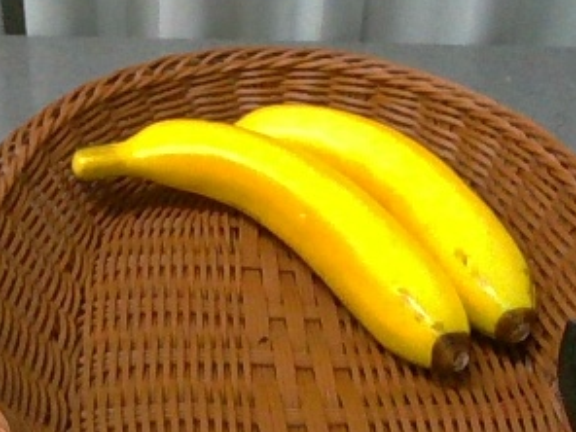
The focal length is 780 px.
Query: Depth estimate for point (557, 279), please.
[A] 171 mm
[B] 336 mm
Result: [B] 336 mm
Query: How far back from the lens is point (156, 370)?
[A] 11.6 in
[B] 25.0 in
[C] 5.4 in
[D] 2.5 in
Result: [A] 11.6 in
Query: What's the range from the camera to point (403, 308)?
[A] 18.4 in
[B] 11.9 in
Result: [B] 11.9 in
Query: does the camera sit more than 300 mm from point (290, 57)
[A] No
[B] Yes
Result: [B] Yes
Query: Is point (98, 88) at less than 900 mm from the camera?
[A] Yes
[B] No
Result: [A] Yes
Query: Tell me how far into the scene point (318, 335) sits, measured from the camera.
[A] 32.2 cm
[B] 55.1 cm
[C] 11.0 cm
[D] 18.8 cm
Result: [A] 32.2 cm
